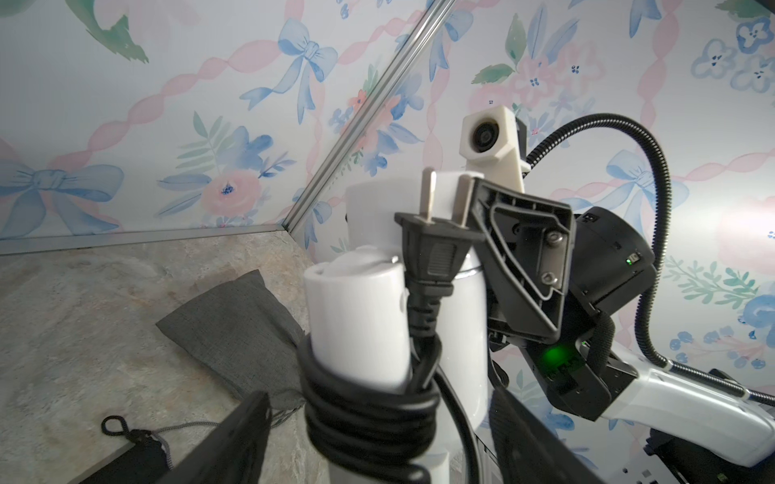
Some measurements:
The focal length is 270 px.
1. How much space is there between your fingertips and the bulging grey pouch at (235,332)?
About 36.8 centimeters.
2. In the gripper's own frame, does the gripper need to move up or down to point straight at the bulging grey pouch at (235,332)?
Down.
